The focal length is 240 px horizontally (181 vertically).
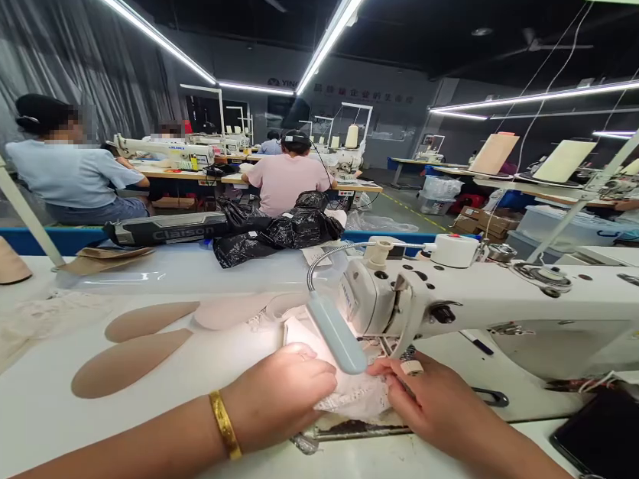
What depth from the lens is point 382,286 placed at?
0.210 meters

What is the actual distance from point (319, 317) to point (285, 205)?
109.0 centimetres

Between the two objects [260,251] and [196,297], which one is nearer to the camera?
[196,297]

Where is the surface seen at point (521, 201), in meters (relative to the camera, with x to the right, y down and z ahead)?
(2.088, -0.520, 2.431)

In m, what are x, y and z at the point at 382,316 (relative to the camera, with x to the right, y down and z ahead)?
(0.055, 0.090, 0.214)

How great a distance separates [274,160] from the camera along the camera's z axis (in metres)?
1.133

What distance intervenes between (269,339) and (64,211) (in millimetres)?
1398

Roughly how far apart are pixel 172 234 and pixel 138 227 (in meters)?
0.064

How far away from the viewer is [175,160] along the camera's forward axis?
4.701 ft

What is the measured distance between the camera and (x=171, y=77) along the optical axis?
4.182 m

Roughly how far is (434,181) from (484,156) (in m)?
2.903

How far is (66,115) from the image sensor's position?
93.8cm

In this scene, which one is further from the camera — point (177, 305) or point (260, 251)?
point (260, 251)

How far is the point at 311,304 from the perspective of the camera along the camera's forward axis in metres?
0.224

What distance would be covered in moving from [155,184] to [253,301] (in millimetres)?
1557

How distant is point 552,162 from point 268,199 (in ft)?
3.501

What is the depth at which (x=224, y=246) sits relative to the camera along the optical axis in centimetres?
53.3

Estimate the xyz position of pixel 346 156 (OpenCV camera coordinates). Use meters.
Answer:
(0.181, -0.751, 1.568)

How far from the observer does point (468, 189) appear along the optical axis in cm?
320.0

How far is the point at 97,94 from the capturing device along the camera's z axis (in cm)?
277.4
